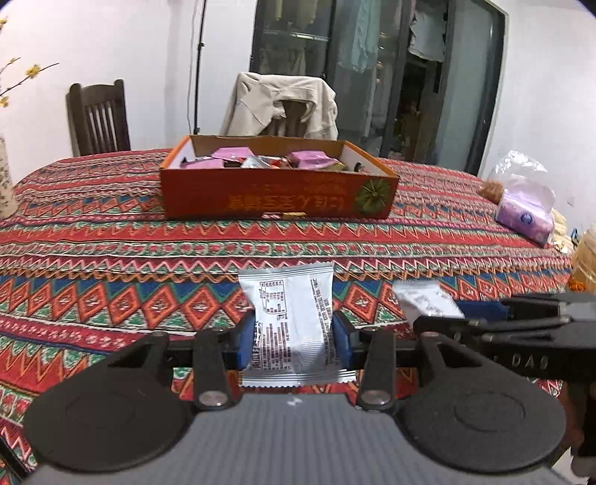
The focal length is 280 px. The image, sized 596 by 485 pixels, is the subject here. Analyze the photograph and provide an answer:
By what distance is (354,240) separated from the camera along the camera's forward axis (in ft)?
1.108

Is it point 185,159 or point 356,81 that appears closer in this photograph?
point 185,159

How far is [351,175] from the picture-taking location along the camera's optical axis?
0.348 metres

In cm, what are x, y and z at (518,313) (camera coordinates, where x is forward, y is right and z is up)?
(17.5, 19.0, -5.5)

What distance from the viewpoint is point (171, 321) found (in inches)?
7.91

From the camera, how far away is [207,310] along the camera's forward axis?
0.714 ft

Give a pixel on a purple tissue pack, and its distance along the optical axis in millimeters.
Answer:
[525, 218], 418 millimeters

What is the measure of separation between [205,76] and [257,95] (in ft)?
2.330

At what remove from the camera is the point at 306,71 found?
1.955 metres

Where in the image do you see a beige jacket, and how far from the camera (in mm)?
(282, 104), 1196 mm

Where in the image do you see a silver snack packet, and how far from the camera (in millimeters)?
(288, 309), 143 millimeters

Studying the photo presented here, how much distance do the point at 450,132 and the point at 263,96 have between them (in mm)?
1888

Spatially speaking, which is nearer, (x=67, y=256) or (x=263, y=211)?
(x=67, y=256)

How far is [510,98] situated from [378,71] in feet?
4.478

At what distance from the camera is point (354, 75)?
7.088 ft

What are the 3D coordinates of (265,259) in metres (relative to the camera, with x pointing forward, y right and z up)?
(0.285, -0.030, -0.011)

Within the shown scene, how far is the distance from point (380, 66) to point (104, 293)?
274.8 cm

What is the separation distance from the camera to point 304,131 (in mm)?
1270

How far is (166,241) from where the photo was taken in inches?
11.49

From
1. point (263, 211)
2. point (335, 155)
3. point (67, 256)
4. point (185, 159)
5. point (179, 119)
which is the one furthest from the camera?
point (179, 119)

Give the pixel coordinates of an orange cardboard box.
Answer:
(275, 196)
